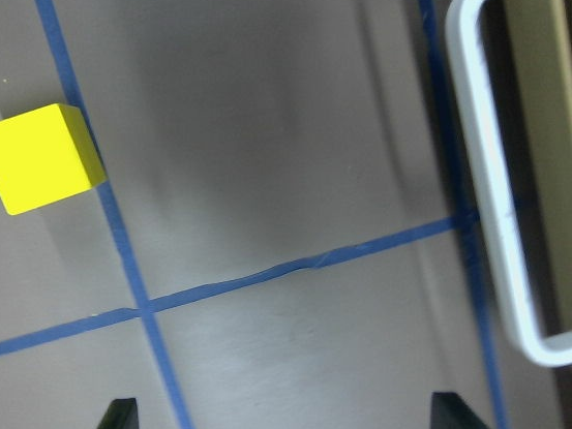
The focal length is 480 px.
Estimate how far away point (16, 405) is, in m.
0.338
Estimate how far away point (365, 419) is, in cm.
35.9
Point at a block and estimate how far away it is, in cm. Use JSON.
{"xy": [39, 155], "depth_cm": 27.2}
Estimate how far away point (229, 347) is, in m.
0.339
